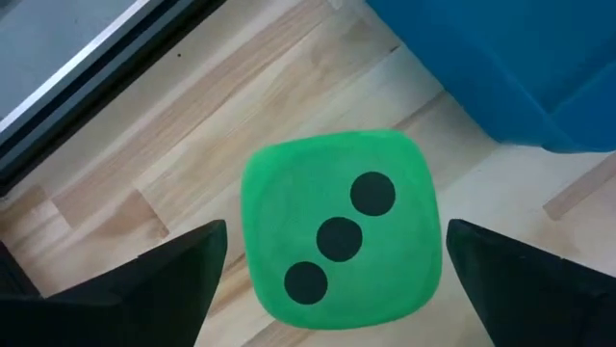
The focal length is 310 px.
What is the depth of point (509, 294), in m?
0.078
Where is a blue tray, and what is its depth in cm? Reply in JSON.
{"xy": [518, 54], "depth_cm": 18.8}
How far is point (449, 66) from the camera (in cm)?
16.3
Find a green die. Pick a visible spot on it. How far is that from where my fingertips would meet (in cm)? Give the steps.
Where the fingertips would meet: pixel (339, 230), depth ≈ 11.0 cm
Green die: pixel (341, 212), depth ≈ 12.0 cm
Forward = object depth - fingertip depth = 12.0 - 11.0 = 1.0 cm
Right of the fingertips ≈ 0.2 cm
Down from the fingertips ≈ -0.5 cm
Straight-line distance = sqrt(forward^2 + right^2 + down^2) = sqrt(1.0^2 + 0.2^2 + (-0.5)^2) = 1.1 cm
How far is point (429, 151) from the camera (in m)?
0.194
